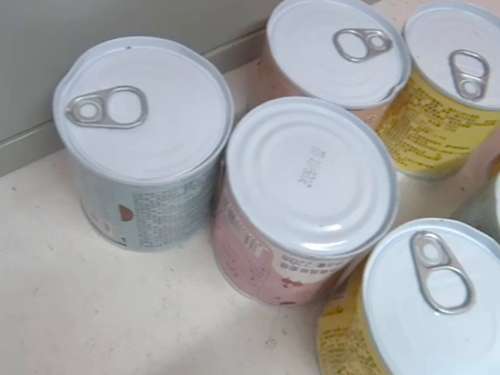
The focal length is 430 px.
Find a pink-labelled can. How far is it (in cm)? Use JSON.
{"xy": [337, 58], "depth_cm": 21.9}
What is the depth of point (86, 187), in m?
0.187
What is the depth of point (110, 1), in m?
0.195
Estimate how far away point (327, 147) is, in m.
0.191
